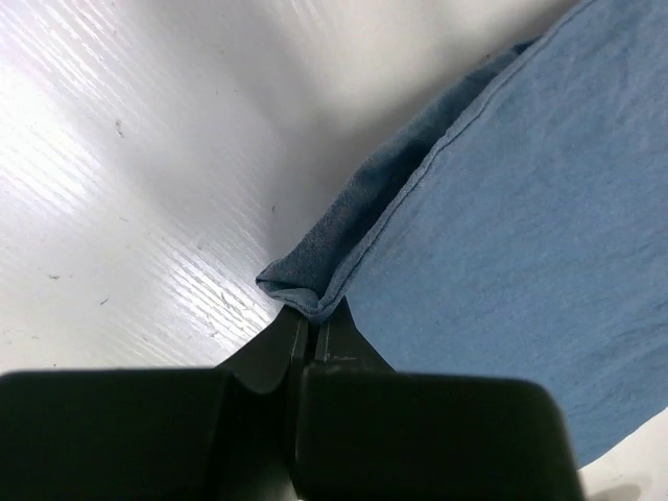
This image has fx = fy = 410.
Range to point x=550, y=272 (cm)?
~25.2 cm

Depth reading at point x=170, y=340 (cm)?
~21.7 cm

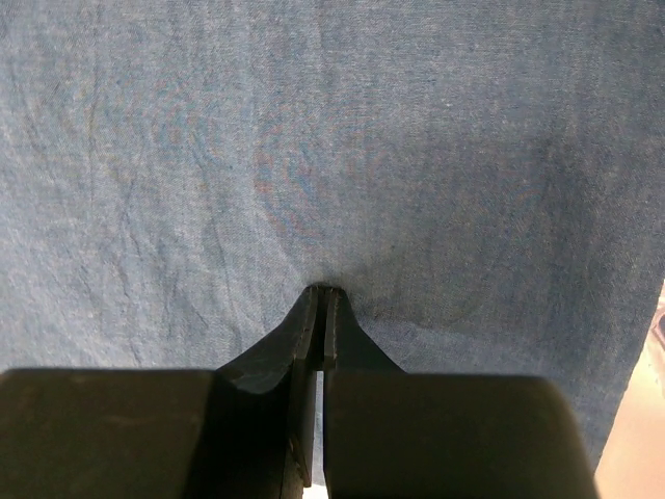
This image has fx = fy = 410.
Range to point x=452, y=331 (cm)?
~13.9 cm

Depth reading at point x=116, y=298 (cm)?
~16.0 cm

